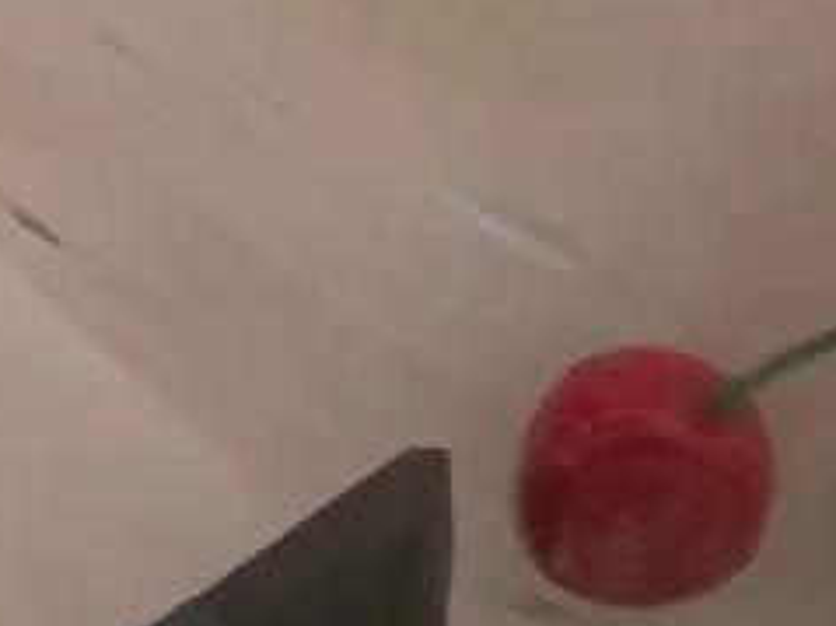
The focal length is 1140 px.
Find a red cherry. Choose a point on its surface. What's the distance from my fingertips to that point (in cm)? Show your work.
Where the fingertips would meet: pixel (693, 484), depth ≈ 10.9 cm
Red cherry: pixel (648, 473), depth ≈ 10.2 cm
Ahead = object depth − fingertip depth = 10.2 − 10.9 = -0.7 cm
Right of the fingertips ≈ -0.5 cm
Down from the fingertips ≈ -0.2 cm
Distance = √(ahead² + right² + down²) = √((-0.7)² + (-0.5)² + (-0.2)²) = 0.9 cm
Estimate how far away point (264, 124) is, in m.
0.126
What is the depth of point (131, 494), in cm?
13.3
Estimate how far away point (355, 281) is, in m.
0.124
